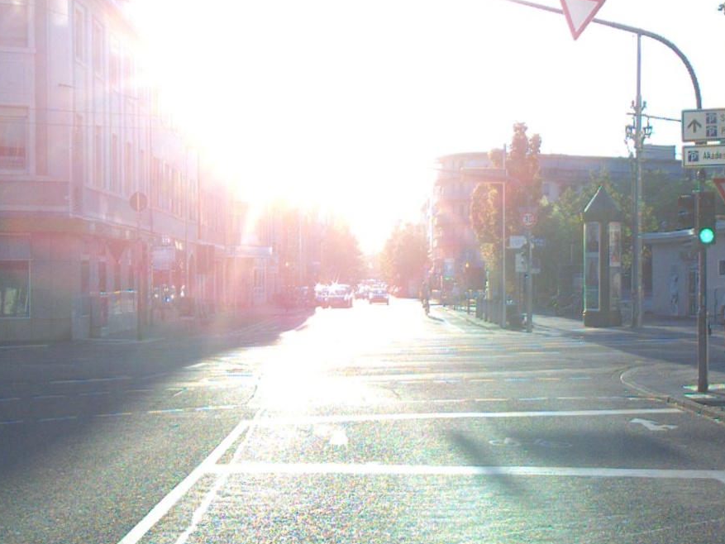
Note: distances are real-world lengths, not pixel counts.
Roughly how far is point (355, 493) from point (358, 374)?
583 inches

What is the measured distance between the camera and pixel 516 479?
36.4 ft

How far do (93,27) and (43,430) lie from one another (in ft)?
107

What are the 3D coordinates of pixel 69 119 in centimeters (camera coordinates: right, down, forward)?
(-931, -462, 4274)

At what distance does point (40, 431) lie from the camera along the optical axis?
15568 millimetres

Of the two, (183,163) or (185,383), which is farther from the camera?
(183,163)

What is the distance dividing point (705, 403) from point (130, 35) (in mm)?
37521

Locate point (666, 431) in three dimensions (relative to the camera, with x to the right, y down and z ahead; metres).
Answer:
(3.48, 1.74, 15.15)

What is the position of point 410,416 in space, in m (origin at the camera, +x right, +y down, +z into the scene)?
(0.60, 1.69, 16.45)

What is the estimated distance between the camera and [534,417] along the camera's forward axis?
16705 mm

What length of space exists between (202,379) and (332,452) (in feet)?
36.6

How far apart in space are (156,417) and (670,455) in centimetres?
661

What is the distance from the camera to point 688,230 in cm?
6332

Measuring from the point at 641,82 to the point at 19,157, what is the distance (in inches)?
922

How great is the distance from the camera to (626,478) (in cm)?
1145

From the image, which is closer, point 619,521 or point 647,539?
point 647,539

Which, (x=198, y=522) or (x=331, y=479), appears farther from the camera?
(x=331, y=479)

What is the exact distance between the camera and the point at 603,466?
1197cm

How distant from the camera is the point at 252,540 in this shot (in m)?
8.27

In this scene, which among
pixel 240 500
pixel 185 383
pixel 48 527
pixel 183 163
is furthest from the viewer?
pixel 183 163

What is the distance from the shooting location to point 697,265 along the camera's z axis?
6345 centimetres

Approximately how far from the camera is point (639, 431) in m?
15.2

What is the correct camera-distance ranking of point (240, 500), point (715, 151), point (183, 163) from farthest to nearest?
1. point (183, 163)
2. point (715, 151)
3. point (240, 500)
